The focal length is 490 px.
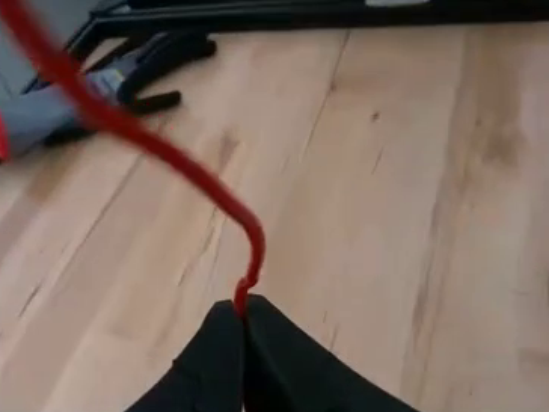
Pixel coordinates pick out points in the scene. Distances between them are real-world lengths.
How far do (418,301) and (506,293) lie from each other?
41 mm

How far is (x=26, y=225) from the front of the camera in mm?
354

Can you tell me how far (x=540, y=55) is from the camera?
38.1cm

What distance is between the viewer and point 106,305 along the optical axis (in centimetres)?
29.3

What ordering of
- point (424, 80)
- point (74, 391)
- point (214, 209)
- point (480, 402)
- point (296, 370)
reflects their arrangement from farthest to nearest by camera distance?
point (424, 80) → point (214, 209) → point (74, 391) → point (480, 402) → point (296, 370)

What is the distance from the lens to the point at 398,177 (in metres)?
0.33

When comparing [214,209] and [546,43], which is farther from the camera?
[546,43]

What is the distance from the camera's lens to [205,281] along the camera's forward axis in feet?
0.96

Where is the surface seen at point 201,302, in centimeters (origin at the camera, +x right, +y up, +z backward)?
(-4.4, -5.7, -28.4)

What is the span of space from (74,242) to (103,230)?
0.02 metres

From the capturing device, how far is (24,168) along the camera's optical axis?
1.324ft

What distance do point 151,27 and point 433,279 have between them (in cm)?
38.4

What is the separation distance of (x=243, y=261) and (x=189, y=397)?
241 mm

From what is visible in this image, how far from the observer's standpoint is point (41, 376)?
265mm

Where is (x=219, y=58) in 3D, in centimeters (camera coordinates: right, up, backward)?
(-5.3, 13.7, -46.1)

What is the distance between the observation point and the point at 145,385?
25.4 cm

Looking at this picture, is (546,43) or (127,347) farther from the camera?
(546,43)

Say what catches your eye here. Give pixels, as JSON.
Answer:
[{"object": "red cord", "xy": [103, 109]}]
